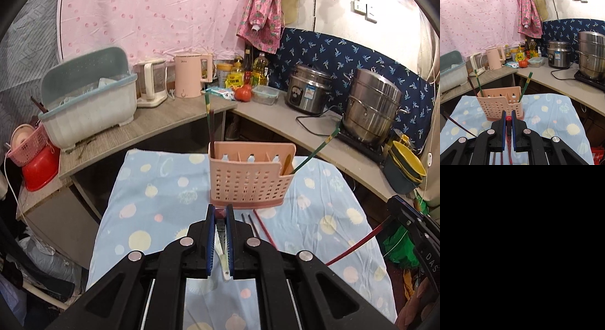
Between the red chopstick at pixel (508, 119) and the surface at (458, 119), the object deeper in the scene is the surface at (458, 119).
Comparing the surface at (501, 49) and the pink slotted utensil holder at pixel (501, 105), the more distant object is the surface at (501, 49).
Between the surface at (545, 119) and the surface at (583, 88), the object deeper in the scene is the surface at (583, 88).
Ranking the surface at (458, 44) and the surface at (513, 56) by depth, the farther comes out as the surface at (513, 56).
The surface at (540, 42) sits 1267 mm from the camera.
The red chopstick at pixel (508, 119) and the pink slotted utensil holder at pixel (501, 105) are 270 mm apart.
